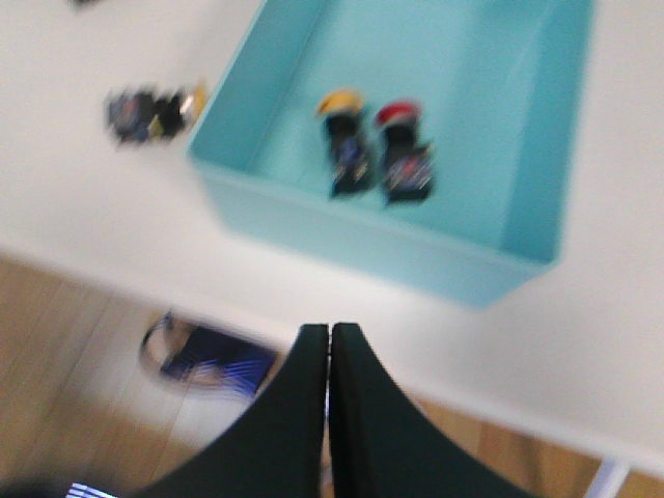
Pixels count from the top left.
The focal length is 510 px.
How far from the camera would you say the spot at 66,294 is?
1125 mm, roughly.

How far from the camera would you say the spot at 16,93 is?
455 mm, roughly.

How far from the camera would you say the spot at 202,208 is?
418 mm, roughly.

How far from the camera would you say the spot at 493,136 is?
460 mm, roughly.

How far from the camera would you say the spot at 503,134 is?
461 mm, roughly.

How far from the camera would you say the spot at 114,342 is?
1083 mm, roughly.

